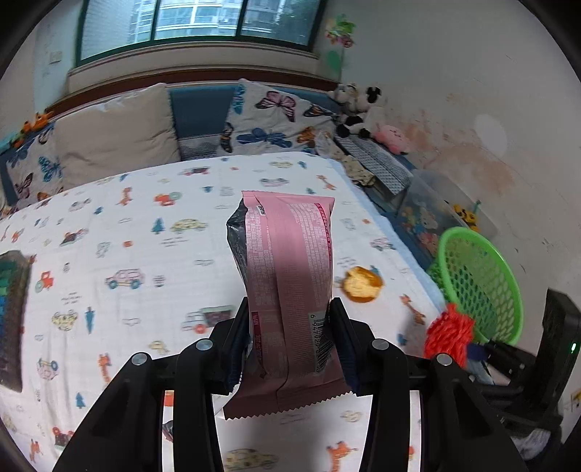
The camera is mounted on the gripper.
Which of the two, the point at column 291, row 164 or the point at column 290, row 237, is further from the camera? the point at column 291, row 164
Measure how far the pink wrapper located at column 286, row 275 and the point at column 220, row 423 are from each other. 6.3 in
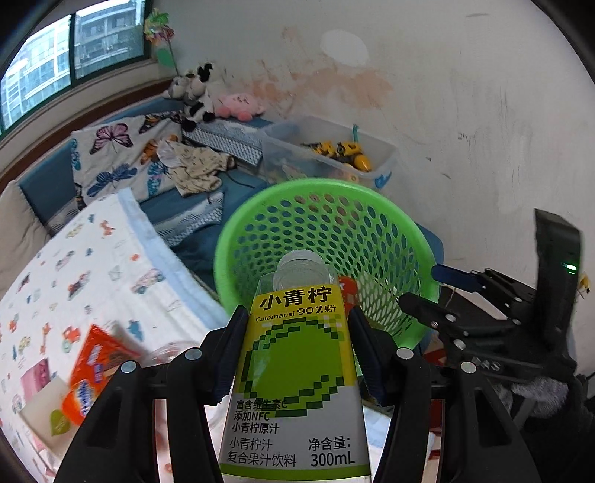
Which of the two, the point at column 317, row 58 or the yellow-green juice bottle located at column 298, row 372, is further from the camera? the point at column 317, row 58
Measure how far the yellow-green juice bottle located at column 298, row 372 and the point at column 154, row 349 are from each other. 7.7 in
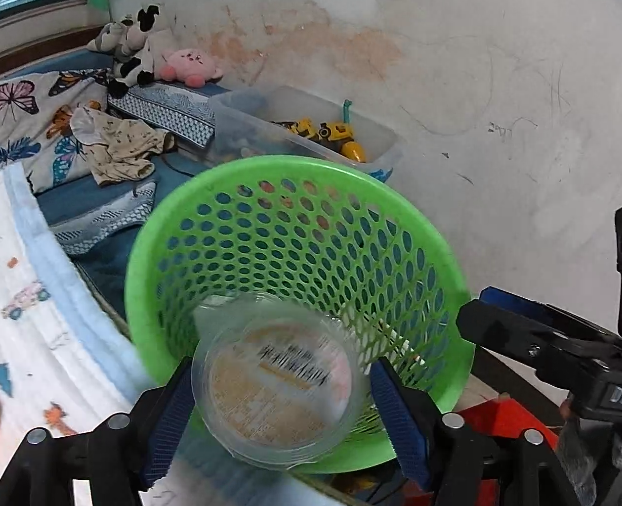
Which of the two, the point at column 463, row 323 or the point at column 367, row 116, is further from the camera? the point at column 367, row 116
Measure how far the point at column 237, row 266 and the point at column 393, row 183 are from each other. 25.1 in
